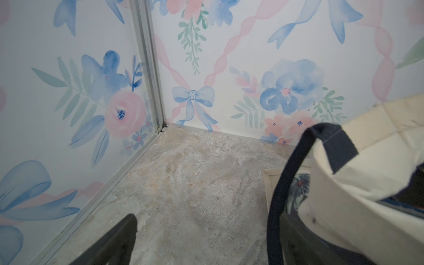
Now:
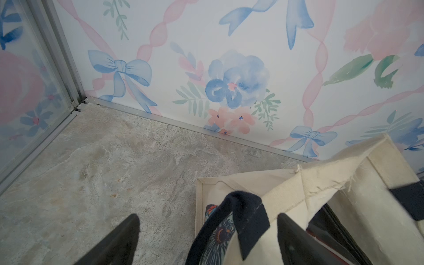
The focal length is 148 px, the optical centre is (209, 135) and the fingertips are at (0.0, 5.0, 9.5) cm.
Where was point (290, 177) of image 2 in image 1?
[369, 111]
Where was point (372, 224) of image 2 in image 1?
out of view
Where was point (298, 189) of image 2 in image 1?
[385, 121]
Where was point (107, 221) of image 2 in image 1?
[187, 203]
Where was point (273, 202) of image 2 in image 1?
[356, 131]
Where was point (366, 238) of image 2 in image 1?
out of view
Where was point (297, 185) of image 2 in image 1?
[382, 116]
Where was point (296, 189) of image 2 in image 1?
[382, 120]
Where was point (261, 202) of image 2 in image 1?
[341, 129]
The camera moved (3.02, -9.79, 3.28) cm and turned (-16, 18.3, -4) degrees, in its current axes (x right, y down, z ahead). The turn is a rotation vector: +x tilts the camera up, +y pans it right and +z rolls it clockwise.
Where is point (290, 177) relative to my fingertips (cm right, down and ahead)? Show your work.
In image 1: (369, 111)
Lens distortion: small
With the camera's turn undone = (369, 111) rotated by (16, -18.3, 4) degrees = (299, 85)
Shift in y = 85 − 177 = -92 px
Pixels from centre = 85 − 135 = -50 px
Depth = (focal length × move down − pixels from centre × move ahead) / shift = (148 × (-9.79) − (-50) × 3.28) / (-92) = (-1448.92 − (-164)) / (-92) = -1284.92 / (-92) = 14.0 cm
Right of the camera ≈ 7.7 cm
Down from the camera ≈ 3.8 cm
From the fingertips = (right, down, depth) − fingertips = (7.7, 3.8, 14.0) − (0.0, 5.0, 9.5) = (7.7, -1.2, 4.5) cm
Between the fingers? no
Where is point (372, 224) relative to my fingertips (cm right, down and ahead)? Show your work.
In image 1: out of view, so can't triangulate
Depth by eye ≈ 19.8 cm
Right of the camera ≈ 21.9 cm
Down from the camera ≈ 11.2 cm
From the fingertips = (right, down, depth) − fingertips = (21.9, 11.2, 19.8) − (0.0, 5.0, 9.5) = (21.9, 6.2, 10.3) cm
Between the fingers? no
